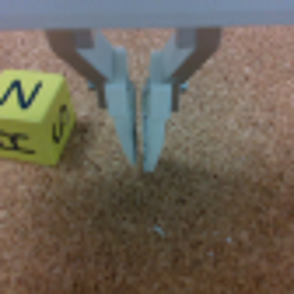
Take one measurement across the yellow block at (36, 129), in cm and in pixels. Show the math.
Physical span ≈ 4.7 cm
Edge pixels: (36, 71), (36, 162)
Span in the image = 162 - 71 = 91 px
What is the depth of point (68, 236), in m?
0.170
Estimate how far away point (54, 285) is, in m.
0.156
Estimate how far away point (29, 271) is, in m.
0.160
